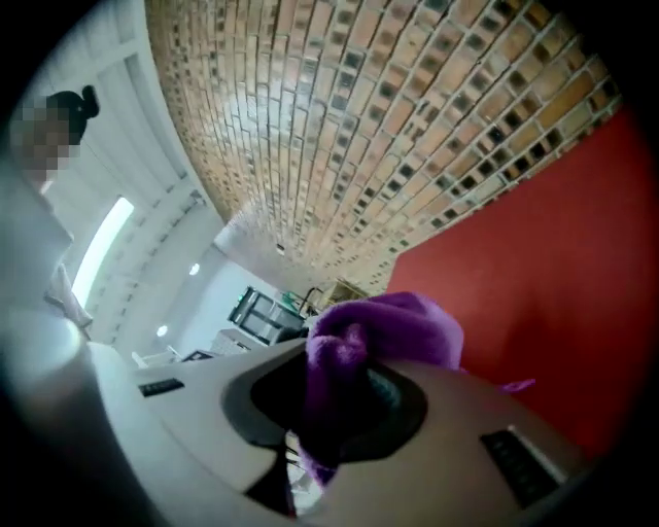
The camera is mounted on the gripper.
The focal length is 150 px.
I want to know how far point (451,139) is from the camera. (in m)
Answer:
0.299 m
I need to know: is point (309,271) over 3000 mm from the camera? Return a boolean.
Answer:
False
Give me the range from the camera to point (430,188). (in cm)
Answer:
46.3 cm
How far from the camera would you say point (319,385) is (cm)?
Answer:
7.8 cm
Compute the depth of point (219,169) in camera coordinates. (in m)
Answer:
0.938 m
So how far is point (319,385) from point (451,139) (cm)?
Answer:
59.1 cm
